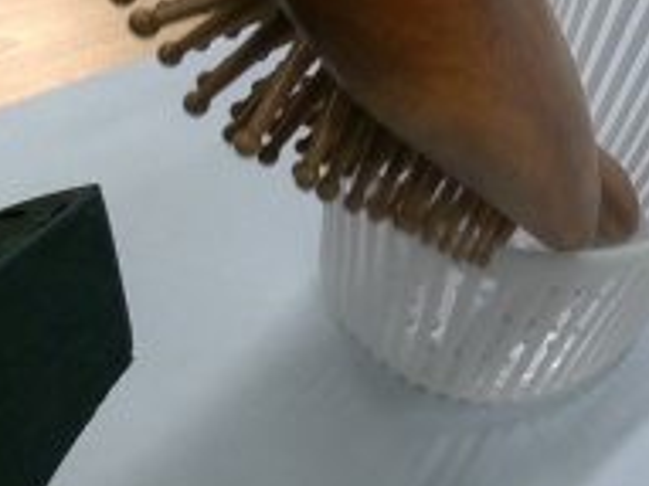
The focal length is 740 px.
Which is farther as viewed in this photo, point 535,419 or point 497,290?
point 535,419

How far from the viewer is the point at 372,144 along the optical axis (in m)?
0.12

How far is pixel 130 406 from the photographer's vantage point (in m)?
0.23

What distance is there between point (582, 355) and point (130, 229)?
0.16 metres

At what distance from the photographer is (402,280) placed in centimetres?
18.3

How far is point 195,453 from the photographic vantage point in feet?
0.71

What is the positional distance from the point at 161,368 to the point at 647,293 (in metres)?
0.15

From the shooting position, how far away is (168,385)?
23.0 centimetres

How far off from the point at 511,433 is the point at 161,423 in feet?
0.35

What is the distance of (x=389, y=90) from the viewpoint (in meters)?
0.10

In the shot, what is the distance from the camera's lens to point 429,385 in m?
0.23

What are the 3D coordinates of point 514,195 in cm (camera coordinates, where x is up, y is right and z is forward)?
(0.8, 3.3, 12.3)

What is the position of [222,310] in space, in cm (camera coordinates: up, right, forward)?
(-2.3, -3.3, 24.8)

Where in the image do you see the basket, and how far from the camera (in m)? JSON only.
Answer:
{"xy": [541, 307], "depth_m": 0.170}

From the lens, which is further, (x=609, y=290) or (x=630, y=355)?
(x=630, y=355)

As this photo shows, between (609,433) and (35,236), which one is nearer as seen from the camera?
(35,236)

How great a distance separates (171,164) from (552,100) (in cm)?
19.2

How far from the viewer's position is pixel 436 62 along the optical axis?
0.10 meters

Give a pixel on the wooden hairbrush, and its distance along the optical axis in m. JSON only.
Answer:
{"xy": [412, 32], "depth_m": 0.098}
